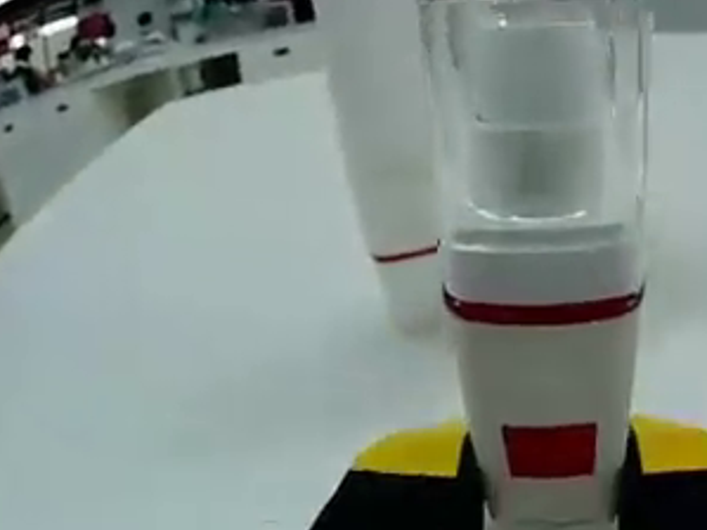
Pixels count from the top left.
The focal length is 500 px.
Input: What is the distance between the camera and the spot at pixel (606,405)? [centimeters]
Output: 7.2 cm
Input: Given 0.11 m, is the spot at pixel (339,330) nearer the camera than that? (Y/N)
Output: N
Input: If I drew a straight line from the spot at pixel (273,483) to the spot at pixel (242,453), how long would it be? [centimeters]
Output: 1.8 cm
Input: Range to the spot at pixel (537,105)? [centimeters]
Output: 5.9 cm
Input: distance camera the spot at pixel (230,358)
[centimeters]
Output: 20.4 cm
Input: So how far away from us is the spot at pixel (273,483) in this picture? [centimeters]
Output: 14.5 cm
